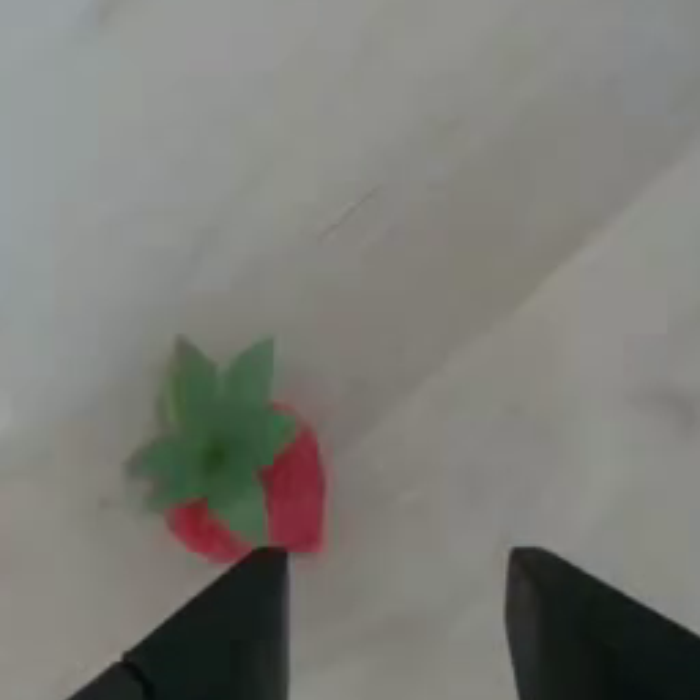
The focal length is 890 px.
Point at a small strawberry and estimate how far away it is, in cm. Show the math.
Location: (228, 463)
Edge pixels: (143, 451), (318, 451)
Size in pixels = 318 - 143 = 175 px
Real size ≈ 3.5 cm
Depth = focal length * real size / size in pixels = 890 * 3.5 / 175 = 17.8 cm
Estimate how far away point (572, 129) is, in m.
0.184
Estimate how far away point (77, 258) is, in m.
0.173
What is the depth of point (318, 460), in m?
0.182
